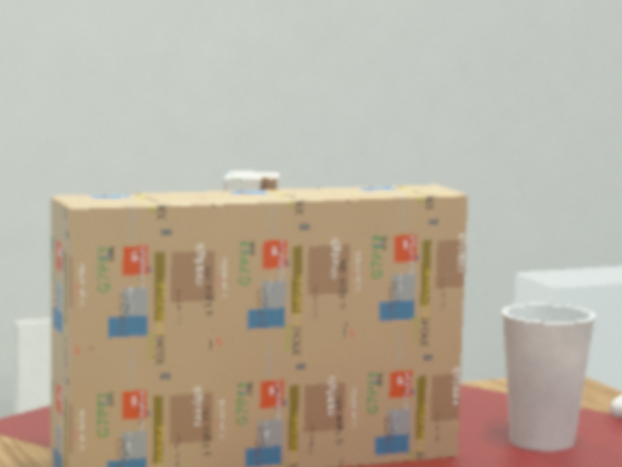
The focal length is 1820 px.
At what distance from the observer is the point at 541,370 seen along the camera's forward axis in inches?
53.78

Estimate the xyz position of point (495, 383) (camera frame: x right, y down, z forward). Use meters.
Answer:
(0.161, 0.131, 1.588)

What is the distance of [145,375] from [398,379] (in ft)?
0.63

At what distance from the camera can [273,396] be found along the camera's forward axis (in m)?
1.30

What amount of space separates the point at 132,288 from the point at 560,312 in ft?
1.19

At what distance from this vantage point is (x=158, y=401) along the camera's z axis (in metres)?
1.26

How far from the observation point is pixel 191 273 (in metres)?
1.26

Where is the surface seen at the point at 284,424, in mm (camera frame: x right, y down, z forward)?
(-19, 137, 1302)

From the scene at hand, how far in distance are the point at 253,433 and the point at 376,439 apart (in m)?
0.10

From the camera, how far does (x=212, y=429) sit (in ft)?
4.21

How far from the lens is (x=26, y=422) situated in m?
1.43

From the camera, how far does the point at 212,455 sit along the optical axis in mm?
1285

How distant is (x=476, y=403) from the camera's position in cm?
151.9

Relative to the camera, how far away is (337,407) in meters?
1.32

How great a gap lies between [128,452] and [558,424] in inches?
13.18

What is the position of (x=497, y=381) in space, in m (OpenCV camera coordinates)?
(0.164, 0.130, 1.596)
